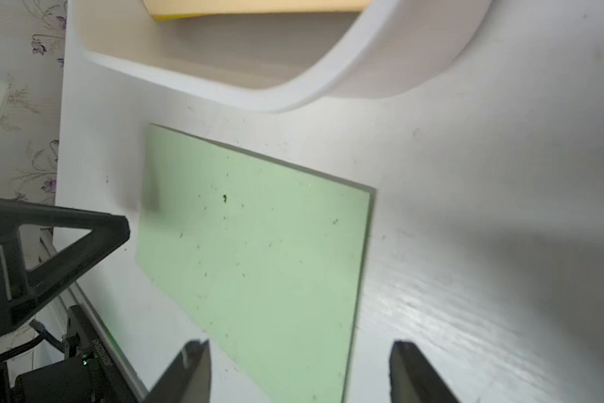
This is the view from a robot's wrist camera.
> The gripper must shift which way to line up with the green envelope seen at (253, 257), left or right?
left
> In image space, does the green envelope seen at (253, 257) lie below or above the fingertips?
above
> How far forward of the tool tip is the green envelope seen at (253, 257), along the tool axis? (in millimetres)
95
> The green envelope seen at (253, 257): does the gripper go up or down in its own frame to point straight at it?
down
